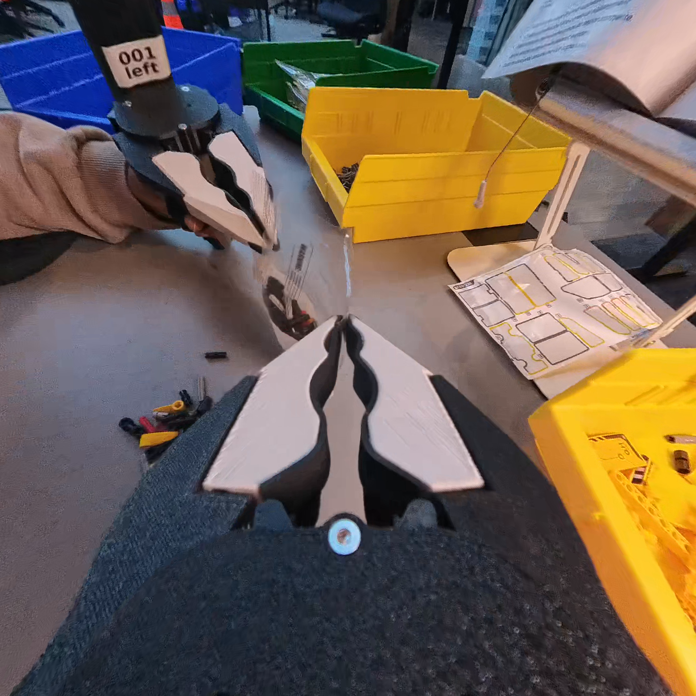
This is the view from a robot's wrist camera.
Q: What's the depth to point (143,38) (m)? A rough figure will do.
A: 0.19 meters
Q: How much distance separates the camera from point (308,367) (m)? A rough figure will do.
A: 0.10 meters
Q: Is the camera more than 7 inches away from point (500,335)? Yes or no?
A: Yes
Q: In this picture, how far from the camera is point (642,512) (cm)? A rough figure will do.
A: 19 centimeters
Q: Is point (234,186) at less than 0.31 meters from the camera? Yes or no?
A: Yes
